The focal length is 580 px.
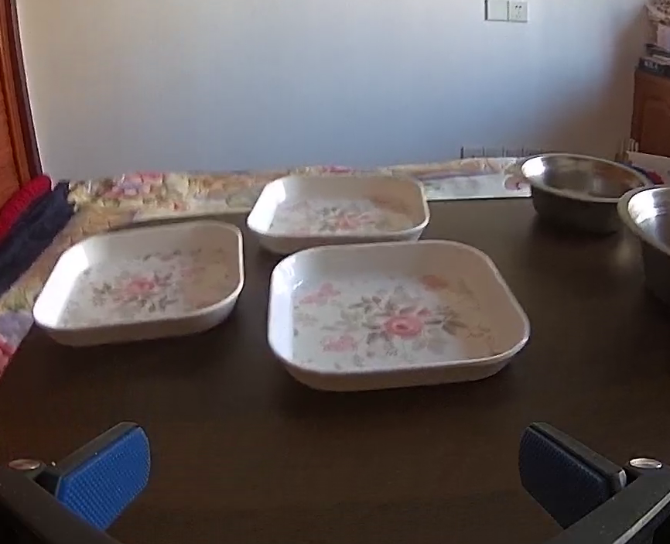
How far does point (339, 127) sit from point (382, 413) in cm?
194.7

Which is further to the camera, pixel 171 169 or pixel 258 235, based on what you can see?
pixel 171 169

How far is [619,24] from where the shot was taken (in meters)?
1.950

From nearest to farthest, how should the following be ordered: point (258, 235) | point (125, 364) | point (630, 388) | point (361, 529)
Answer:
1. point (361, 529)
2. point (630, 388)
3. point (125, 364)
4. point (258, 235)

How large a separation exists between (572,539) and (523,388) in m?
0.232

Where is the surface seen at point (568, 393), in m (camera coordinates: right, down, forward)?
(0.124, 0.064, 0.284)

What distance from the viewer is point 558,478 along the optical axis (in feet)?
0.358

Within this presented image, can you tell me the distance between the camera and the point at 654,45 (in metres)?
1.912

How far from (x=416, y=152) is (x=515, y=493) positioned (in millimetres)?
2044

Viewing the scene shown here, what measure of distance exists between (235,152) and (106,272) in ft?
5.879

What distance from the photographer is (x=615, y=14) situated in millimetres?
1931

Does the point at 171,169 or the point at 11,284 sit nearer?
the point at 11,284

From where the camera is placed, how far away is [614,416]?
26.4cm

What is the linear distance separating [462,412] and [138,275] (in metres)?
0.266

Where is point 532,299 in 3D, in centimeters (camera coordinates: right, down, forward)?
(13.2, 1.7, 37.1)

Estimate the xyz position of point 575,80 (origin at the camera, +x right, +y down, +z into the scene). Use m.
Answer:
(0.944, -0.767, 2.056)

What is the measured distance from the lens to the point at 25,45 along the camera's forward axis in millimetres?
1905

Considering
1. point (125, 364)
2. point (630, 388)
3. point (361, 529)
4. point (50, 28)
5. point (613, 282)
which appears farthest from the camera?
point (50, 28)

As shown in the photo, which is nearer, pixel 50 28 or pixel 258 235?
pixel 258 235

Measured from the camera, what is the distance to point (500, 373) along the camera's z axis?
0.304 m

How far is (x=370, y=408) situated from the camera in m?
0.285

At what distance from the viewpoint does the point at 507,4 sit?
1.930 m

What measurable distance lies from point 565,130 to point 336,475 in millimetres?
2215
